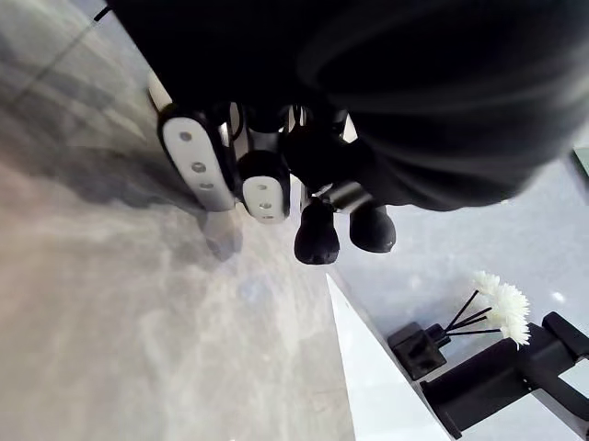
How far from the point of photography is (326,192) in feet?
0.277

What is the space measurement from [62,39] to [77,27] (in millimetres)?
13

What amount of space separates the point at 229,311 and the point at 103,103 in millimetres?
60

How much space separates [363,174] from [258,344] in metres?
0.053

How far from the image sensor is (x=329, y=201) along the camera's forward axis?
0.279 ft

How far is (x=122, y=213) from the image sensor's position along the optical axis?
0.052 metres

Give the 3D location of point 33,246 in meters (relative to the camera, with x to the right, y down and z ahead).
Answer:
(-0.034, 0.002, 0.034)

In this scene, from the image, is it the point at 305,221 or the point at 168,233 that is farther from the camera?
the point at 305,221

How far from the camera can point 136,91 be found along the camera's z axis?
0.091 m

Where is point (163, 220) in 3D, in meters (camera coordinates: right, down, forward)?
(-0.032, -0.002, 0.062)

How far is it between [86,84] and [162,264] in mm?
50

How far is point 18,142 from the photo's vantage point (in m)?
0.040

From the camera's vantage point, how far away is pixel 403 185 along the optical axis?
6.5cm

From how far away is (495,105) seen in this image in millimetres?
41

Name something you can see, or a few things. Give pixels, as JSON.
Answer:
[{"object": "black faucet", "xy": [516, 376]}]

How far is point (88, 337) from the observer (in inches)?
1.29

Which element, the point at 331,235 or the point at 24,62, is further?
the point at 331,235

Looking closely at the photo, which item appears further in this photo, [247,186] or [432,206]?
[247,186]
